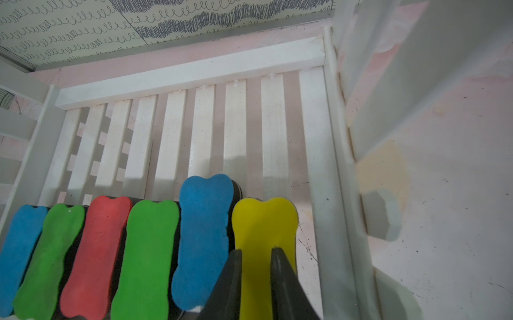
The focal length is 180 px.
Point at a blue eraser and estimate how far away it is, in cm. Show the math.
Location: (205, 222)
Edges: (179, 240), (229, 244)
Size in the image = sqrt((229 - 179)^2 + (244 - 240)^2) = 50 px
Real size ≈ 3.2 cm
Depth = focal length * real size / size in the image = 180 * 3.2 / 50 = 11.5 cm
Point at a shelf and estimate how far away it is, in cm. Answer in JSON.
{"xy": [191, 70], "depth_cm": 16.3}
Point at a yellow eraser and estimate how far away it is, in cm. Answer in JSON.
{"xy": [264, 222], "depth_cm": 10.2}
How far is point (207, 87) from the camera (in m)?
0.164
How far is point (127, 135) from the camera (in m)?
0.174
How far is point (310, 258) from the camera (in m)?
0.225
